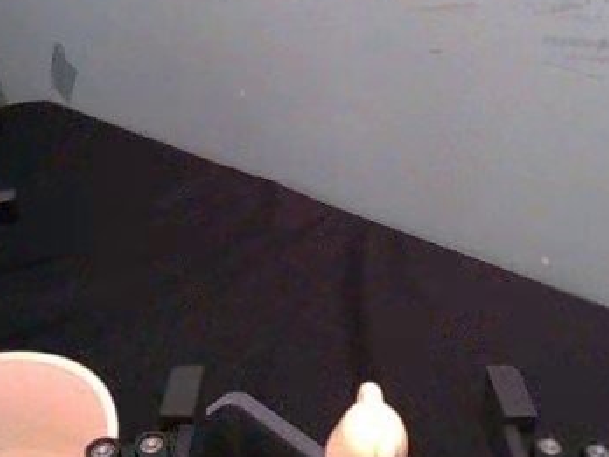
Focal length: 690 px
<question>Does the gap between the lens and the spot at (410, 223) exceed 50 inches?</question>
<answer>no</answer>
<question>Which is more close to camera, the spoon at (363, 445) or the spot at (347, 128)?</question>
<answer>the spoon at (363, 445)</answer>
<question>Find the distance between the spot at (147, 372) and the camera.</question>
<answer>16.7 inches</answer>
<question>I need to know which of the spot at (151, 153) and the spot at (319, 88) is farther from the camera.</question>
<answer>the spot at (151, 153)</answer>
<question>The spoon at (363, 445) and the spot at (347, 128): distance?</question>
<answer>15.8 inches</answer>
<question>Is the spot at (156, 91) at less than 50 inches from the camera?</question>
<answer>yes</answer>
<question>the depth at the spot at (23, 41)?</question>
<answer>34.4 inches</answer>
